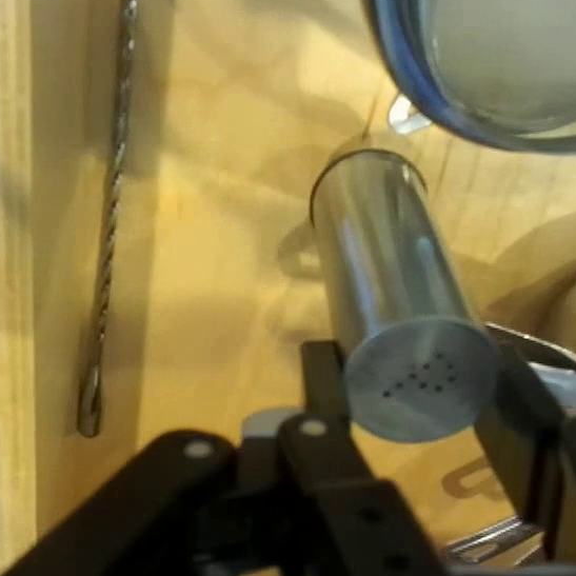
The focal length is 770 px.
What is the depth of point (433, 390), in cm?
16.2
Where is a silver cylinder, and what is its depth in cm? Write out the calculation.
Pixel: (422, 365)
Edge pixels: (329, 306), (456, 279)
Size in pixels = sqrt((456 - 329)**2 + (306 - 279)**2) = 130 px
Real size ~ 2.9 cm
Depth = focal length * real size / size in pixels = 770 * 2.9 / 130 = 17.2 cm
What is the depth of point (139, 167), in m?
0.237
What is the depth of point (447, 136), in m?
0.237
